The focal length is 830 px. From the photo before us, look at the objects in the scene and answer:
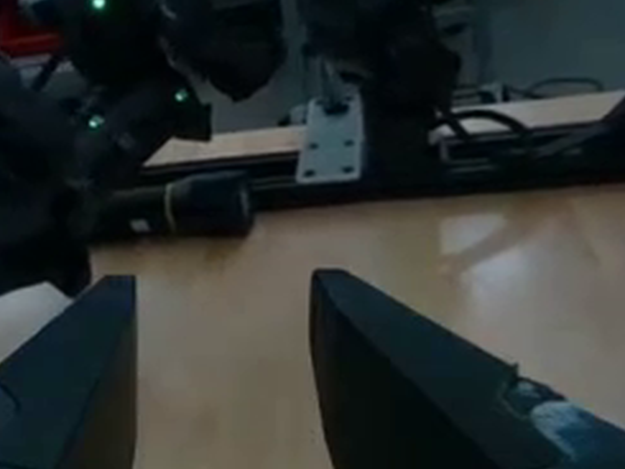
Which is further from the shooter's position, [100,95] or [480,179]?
[480,179]

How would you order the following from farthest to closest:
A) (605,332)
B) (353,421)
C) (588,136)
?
(588,136)
(605,332)
(353,421)

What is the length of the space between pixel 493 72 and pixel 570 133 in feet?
8.432

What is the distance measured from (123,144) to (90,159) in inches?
1.08

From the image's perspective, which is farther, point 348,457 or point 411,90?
point 411,90

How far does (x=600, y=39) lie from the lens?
10.843 feet

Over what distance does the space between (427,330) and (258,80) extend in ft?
1.542

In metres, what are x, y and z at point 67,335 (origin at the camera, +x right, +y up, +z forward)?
(-0.025, -0.010, 0.082)

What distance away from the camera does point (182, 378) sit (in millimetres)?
486

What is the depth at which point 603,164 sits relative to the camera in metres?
0.641

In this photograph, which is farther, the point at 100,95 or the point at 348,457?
the point at 100,95

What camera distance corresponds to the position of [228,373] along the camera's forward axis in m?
0.487

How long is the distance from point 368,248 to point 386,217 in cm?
4.9

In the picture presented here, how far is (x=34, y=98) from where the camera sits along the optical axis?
0.440m

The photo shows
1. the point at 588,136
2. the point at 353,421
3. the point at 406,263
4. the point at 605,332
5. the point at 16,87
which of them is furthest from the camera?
the point at 588,136

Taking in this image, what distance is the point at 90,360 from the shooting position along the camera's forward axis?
7.6 centimetres

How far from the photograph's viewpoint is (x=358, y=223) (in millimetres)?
635

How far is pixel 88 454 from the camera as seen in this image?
67mm

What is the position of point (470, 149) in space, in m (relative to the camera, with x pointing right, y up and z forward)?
(0.120, 0.068, 0.677)

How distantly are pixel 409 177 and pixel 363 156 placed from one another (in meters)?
0.047

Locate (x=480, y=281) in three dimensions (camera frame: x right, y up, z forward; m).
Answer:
(0.101, -0.028, 0.548)

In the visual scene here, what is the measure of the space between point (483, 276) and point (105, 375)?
0.495 meters

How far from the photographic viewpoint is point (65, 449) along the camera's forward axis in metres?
0.061
